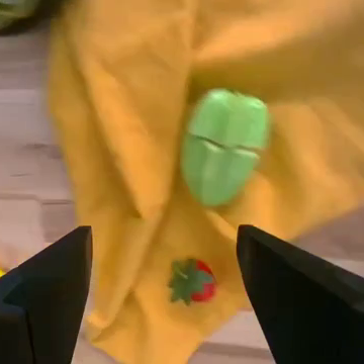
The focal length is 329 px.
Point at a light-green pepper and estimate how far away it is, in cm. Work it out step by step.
Pixel: (225, 132)
Edges: (209, 207), (237, 92)
Apparent span = sqrt((237 - 209)^2 + (207 - 92)^2) = 118 px
Actual span ≈ 8.1 cm
Distance from the camera = focal length * actual span / apparent span = 329 * 8.1 / 118 = 22.6 cm
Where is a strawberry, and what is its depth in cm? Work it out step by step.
Pixel: (192, 281)
Edges: (169, 284), (215, 278)
Apparent span = sqrt((215 - 169)^2 + (284 - 278)^2) = 46 px
Actual span ≈ 3.7 cm
Distance from the camera = focal length * actual span / apparent span = 329 * 3.7 / 46 = 26.5 cm
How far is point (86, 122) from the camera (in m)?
0.247
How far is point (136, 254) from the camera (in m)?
0.259
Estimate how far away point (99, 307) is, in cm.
28.0
